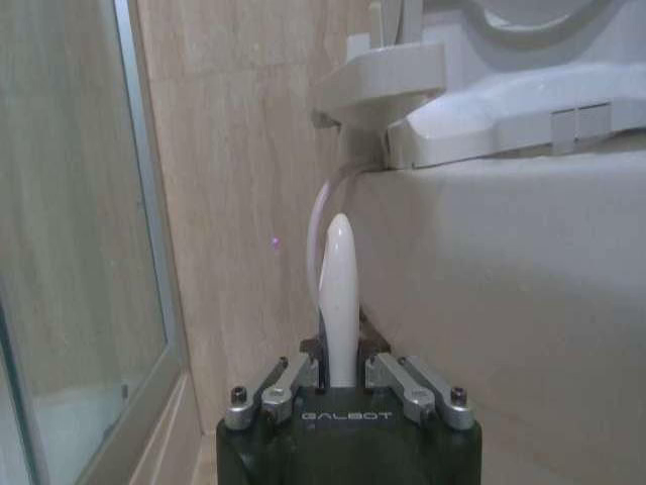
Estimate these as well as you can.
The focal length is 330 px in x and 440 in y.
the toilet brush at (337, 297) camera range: 17 cm
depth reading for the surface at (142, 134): 63 cm
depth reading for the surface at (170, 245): 66 cm
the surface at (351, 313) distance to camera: 18 cm
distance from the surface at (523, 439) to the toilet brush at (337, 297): 17 cm
